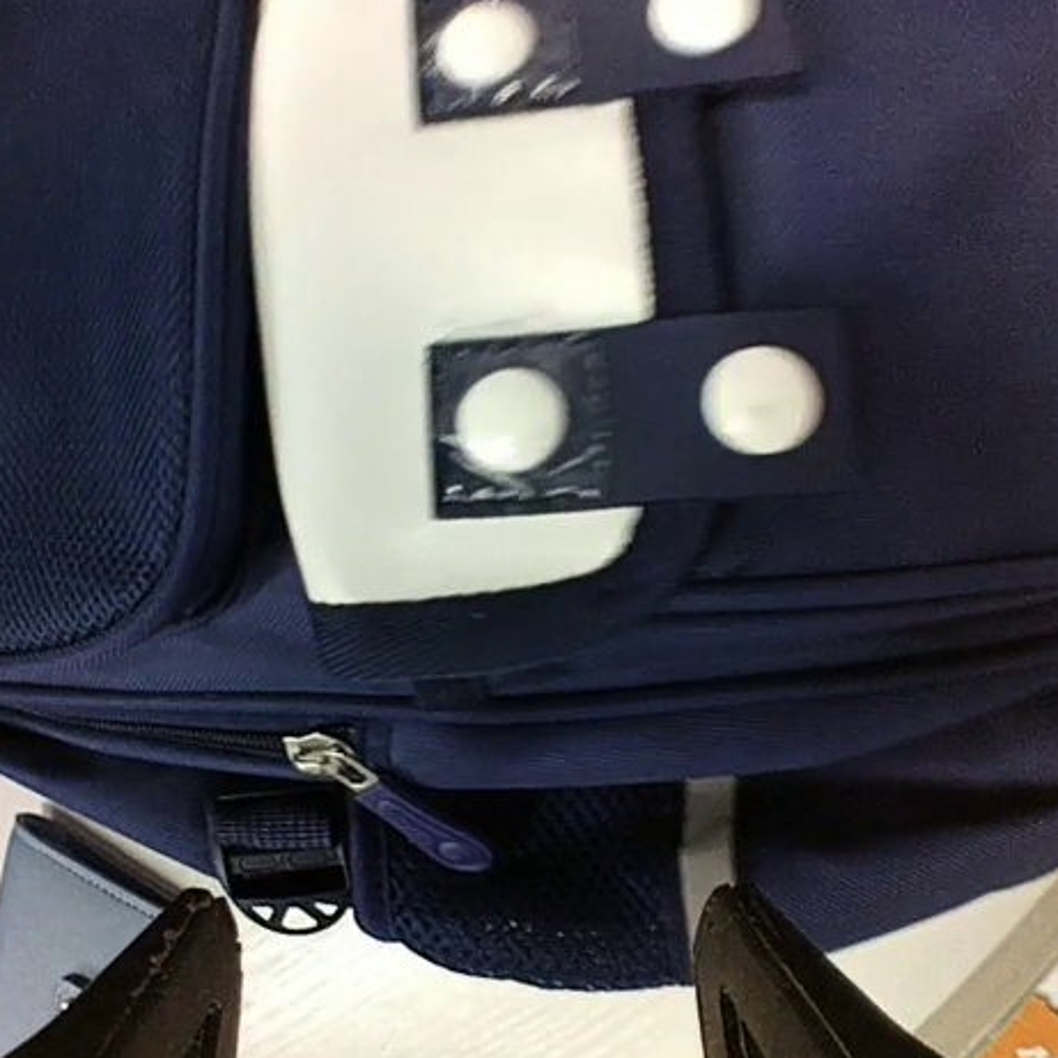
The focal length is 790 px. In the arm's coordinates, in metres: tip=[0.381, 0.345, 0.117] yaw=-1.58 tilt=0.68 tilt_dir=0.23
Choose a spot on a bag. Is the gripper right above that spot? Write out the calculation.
Bag: at (377, 457)
Going straight down, the gripper lands at: (536, 852)
Error right in the picture ≈ -0.014 m
Error up in the picture ≈ 0.062 m
Picture right, in the arm's axes = (cos(yaw), sin(yaw)) = (cos(-1.58), sin(-1.58)) = (-0.009, -1.000)
Picture up, in the arm's axes = (-sin(yaw), cos(yaw)) = (1.000, -0.009)
Move = error right × picture right + error up × picture up = -0.014 × (-0.009, -1.000) + 0.062 × (1.000, -0.009) = (0.062, 0.013) m
Goal = tip + move = (0.381, 0.345) + (0.062, 0.013) = (0.443, 0.358) m
Distance to move = √(0.062² + 0.013²) = 0.063 m
Lined up (within 0.02 m)? 0.063 ≥ 0.02, so no
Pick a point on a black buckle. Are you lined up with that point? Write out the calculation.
Black buckle: at (285, 882)
Going straight down, the gripper lands at: (536, 852)
Error right in the picture ≈ -0.051 m
Error up in the picture ≈ -0.009 m
Picture right, in the arm's axes = (cos(yaw), sin(yaw)) = (cos(-1.58), sin(-1.58)) = (-0.009, -1.000)
Picture up, in the arm's axes = (-sin(yaw), cos(yaw)) = (1.000, -0.009)
Move = error right × picture right + error up × picture up = -0.051 × (-0.009, -1.000) + (-0.009) × (1.000, -0.009) = (-0.009, 0.051) m
Goal = tip + move = (0.381, 0.345) + (-0.009, 0.051) = (0.372, 0.396) m
Distance to move = √((-0.009)² + 0.051²) = 0.052 m
Lined up (within 0.02 m)? 0.052 ≥ 0.02, so no
